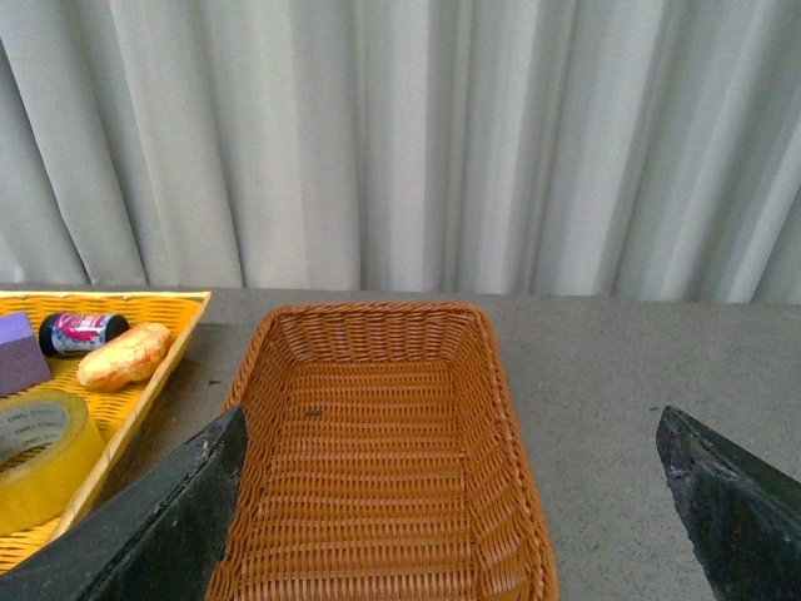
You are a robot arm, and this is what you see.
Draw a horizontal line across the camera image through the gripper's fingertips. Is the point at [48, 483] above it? no
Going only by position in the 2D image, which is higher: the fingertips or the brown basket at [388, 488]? the fingertips
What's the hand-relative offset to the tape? 11.1 inches left, 9.2 inches down, 6.9 inches forward
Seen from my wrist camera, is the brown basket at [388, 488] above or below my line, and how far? 10.4 inches down
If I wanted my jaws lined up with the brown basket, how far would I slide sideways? 0.7 inches left
